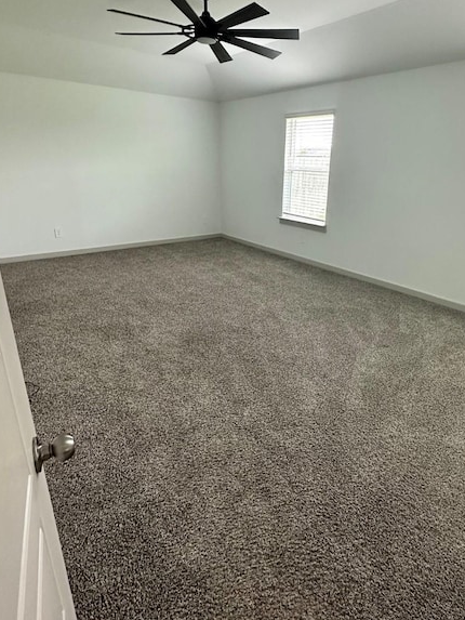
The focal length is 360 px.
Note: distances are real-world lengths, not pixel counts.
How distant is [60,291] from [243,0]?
322 cm

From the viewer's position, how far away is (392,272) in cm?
399

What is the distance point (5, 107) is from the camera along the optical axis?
14.6ft

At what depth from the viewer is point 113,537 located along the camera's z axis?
154 cm

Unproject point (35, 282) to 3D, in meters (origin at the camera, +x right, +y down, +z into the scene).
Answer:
(-2.19, -0.33, 4.24)

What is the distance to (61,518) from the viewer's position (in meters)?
1.61

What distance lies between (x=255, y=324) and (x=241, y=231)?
10.0 ft

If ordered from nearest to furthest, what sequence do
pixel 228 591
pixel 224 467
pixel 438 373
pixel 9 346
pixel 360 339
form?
pixel 9 346 → pixel 228 591 → pixel 224 467 → pixel 438 373 → pixel 360 339

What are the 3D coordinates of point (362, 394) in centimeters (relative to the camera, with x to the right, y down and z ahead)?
(86, 54, 233)

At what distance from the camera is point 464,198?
318 centimetres

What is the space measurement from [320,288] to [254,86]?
292cm

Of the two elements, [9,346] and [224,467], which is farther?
[224,467]

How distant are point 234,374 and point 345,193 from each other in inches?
112

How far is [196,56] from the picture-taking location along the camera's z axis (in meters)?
4.25

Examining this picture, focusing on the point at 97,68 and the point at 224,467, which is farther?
the point at 97,68

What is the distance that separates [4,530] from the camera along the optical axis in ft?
1.69

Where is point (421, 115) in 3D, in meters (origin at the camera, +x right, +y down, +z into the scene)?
(1.89, -1.94, 3.30)

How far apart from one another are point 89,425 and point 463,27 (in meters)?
3.86

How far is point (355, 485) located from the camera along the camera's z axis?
5.62ft

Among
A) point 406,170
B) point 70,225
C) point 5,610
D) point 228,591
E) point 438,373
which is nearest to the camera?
point 5,610

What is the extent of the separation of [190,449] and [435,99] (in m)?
3.70

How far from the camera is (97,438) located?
79.9 inches
